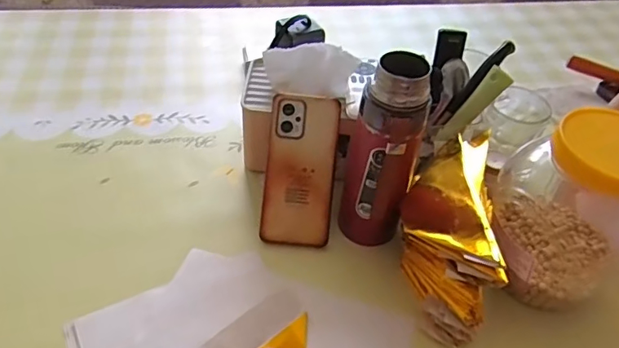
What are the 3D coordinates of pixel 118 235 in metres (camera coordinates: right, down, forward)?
(-0.217, 0.070, 0.586)

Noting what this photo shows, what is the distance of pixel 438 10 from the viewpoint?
0.99 metres

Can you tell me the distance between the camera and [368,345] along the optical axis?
0.50 metres

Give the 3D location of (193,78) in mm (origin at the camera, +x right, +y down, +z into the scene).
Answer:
(-177, -146, 788)

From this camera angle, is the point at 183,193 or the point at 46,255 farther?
the point at 183,193

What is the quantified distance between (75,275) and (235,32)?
1.646 ft

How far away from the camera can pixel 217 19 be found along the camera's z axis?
912 mm

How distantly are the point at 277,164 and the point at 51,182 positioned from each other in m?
0.28

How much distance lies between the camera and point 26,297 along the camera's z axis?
0.52 metres

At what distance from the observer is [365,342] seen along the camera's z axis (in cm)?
49.9

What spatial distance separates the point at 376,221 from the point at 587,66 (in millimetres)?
482

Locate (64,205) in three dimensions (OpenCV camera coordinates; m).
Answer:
(-0.284, 0.037, 0.597)

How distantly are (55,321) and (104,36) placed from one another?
522 millimetres

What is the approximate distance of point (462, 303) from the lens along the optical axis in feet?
1.55

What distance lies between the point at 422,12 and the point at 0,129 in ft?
2.40

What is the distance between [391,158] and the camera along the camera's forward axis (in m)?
0.48

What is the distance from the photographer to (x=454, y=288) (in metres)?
0.48

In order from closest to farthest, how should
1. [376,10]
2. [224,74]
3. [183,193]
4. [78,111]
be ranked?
[183,193] → [78,111] → [224,74] → [376,10]

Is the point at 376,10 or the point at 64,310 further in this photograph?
the point at 376,10

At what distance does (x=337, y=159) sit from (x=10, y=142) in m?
0.42

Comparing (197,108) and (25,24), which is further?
(25,24)

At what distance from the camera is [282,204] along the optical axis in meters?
0.57

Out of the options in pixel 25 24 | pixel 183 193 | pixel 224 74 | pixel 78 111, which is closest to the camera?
pixel 183 193
